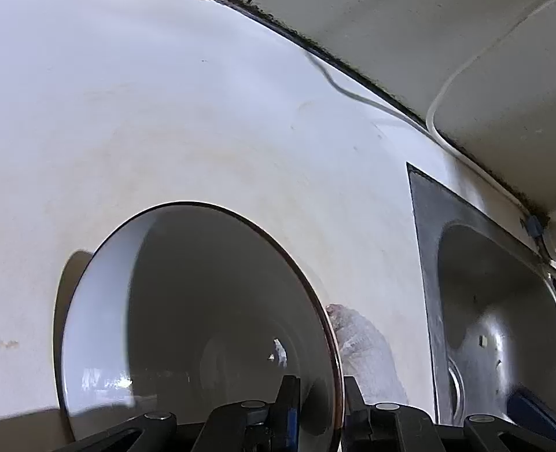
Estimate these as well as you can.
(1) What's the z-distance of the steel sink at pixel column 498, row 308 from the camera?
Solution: 62.0 cm
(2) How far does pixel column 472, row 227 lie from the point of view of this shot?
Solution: 45.9 cm
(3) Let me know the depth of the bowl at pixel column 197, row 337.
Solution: 16.7 cm
